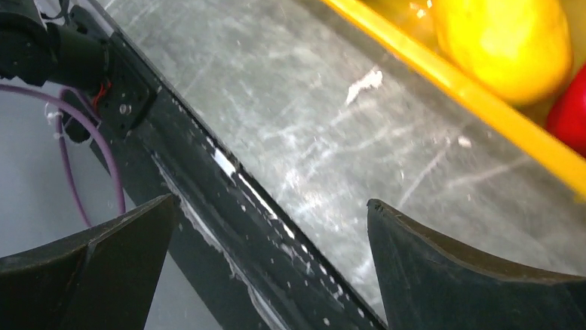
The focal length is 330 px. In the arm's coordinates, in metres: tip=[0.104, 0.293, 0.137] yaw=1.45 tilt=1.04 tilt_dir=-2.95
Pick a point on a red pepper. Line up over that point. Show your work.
Red pepper: at (572, 115)
Going straight down, the gripper lands at: (348, 199)
Offset right in the picture ~ 0.127 m
Offset up in the picture ~ 0.042 m
Picture right, in the arm's axes = (cos(yaw), sin(yaw)) = (cos(1.45), sin(1.45)) = (0.121, 0.993)
Picture up, in the arm's axes = (-sin(yaw), cos(yaw)) = (-0.993, 0.121)
Move = offset right * picture right + offset up * picture up = 0.127 * (0.121, 0.993) + 0.042 * (-0.993, 0.121) = (-0.026, 0.131) m
Goal = tip + move = (0.104, 0.293) + (-0.026, 0.131) = (0.078, 0.424) m
Distance to move = sqrt((-0.026)**2 + 0.131**2) = 0.134 m
Lined up already (within 0.02 m)? 0.134 >= 0.02, so no
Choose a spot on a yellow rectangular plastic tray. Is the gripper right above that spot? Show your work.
Yellow rectangular plastic tray: at (396, 29)
Going straight down, the gripper lands at: (348, 199)
Offset right in the picture ~ 0.049 m
Offset up in the picture ~ 0.099 m
Picture right, in the arm's axes = (cos(yaw), sin(yaw)) = (cos(1.45), sin(1.45)) = (0.121, 0.993)
Picture up, in the arm's axes = (-sin(yaw), cos(yaw)) = (-0.993, 0.121)
Move = offset right * picture right + offset up * picture up = 0.049 * (0.121, 0.993) + 0.099 * (-0.993, 0.121) = (-0.092, 0.061) m
Goal = tip + move = (0.104, 0.293) + (-0.092, 0.061) = (0.012, 0.354) m
Distance to move = sqrt((-0.092)**2 + 0.061**2) = 0.110 m
Lined up (within 0.02 m)? 0.110 >= 0.02, so no
